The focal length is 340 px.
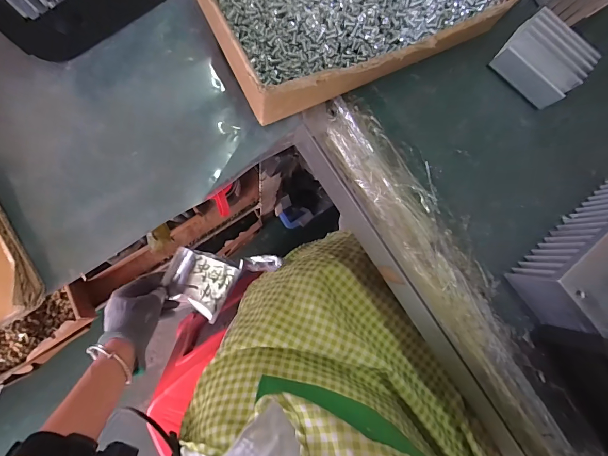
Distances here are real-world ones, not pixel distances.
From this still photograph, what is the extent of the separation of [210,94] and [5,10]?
0.392 feet

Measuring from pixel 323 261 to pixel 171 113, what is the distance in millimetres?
228

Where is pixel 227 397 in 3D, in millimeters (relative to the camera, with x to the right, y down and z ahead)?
(-70, 155, 316)

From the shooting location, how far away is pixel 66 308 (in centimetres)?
55.8

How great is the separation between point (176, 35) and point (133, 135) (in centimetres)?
8.0

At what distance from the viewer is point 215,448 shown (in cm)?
28.2

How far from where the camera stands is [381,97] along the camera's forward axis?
258 mm

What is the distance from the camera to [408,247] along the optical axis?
25.8 centimetres

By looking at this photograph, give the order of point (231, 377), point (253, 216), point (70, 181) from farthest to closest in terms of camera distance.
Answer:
point (253, 216), point (231, 377), point (70, 181)

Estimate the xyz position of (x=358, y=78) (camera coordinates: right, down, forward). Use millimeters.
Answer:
(38, -104, 238)

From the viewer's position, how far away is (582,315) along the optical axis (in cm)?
21.1

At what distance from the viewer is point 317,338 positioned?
339 mm

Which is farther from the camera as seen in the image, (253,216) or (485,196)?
(253,216)

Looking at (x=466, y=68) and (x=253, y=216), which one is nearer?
(x=466, y=68)

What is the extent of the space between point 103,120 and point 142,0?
8.8 cm

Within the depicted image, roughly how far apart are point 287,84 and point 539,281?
204 millimetres

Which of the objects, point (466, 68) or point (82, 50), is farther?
point (466, 68)

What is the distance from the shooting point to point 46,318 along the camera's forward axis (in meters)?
0.547

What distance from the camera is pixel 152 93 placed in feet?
0.803

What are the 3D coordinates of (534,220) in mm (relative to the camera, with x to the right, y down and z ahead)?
(179, -6, 268)

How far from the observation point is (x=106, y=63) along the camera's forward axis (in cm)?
24.0

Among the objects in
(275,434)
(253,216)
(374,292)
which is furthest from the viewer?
(253,216)

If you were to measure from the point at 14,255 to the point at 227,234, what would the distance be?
622mm
